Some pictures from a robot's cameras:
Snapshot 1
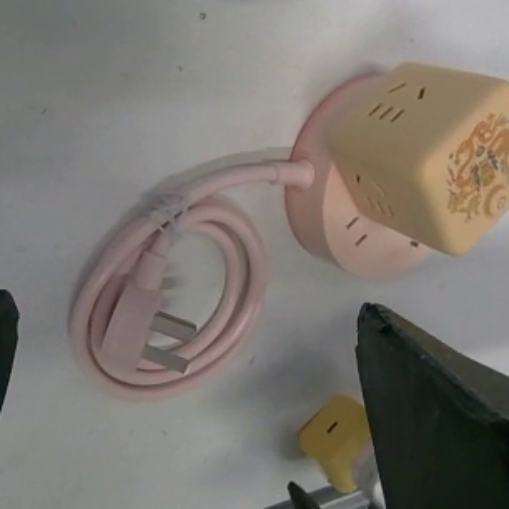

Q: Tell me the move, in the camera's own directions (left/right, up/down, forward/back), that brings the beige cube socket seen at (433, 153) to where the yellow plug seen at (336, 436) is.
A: Left by 0.3 inches, down by 5.8 inches, forward by 5.5 inches
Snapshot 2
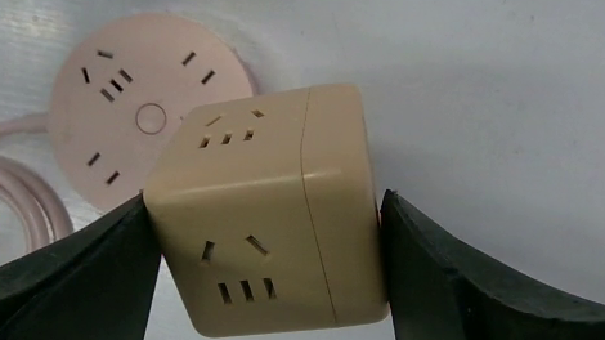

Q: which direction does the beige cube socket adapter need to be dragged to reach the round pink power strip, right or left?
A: Left
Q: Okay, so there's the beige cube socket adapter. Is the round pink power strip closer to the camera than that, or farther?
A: Farther
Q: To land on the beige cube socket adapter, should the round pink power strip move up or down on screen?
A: Down
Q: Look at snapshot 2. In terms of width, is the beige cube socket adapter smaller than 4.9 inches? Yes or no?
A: Yes
